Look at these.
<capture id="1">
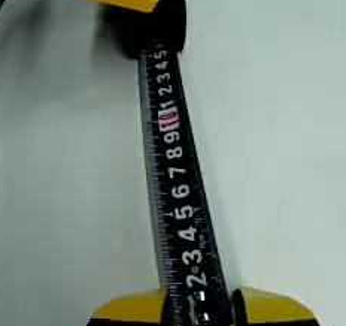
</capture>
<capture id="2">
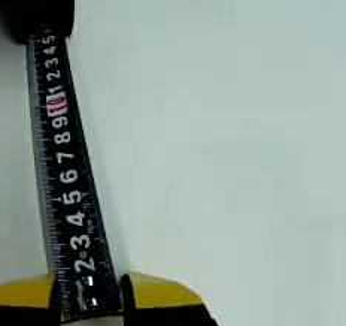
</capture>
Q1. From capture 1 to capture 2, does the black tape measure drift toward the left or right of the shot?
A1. left

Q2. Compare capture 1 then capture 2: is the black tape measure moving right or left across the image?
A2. left

